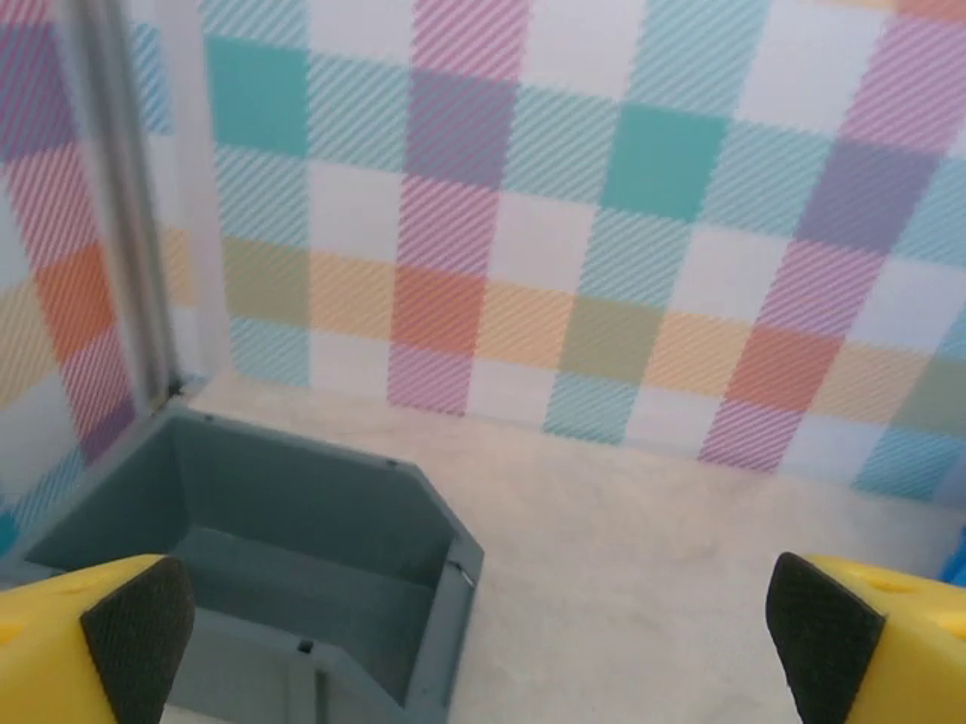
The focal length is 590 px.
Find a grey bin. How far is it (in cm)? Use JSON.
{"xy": [272, 558], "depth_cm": 46.5}
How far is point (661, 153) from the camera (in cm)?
49.5
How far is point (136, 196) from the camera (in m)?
0.539
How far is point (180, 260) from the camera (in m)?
0.592
